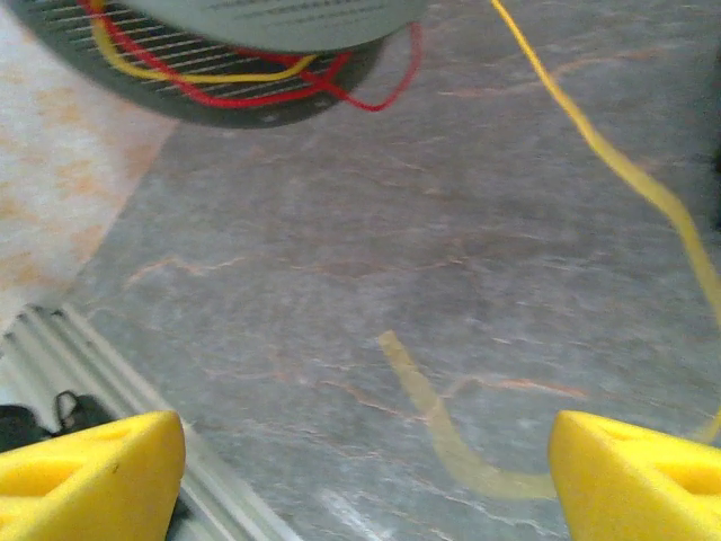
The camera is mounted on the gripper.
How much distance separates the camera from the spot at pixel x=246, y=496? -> Somewhere near 0.358 m.
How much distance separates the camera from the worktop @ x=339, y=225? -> Somewhere near 0.411 m.
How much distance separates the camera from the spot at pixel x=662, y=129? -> Somewhere near 0.315 m.
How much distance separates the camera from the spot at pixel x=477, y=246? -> Somewhere near 0.345 m.
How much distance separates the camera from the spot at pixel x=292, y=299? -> Somewhere near 0.406 m.
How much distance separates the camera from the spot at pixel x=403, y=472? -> Somewhere near 0.311 m.
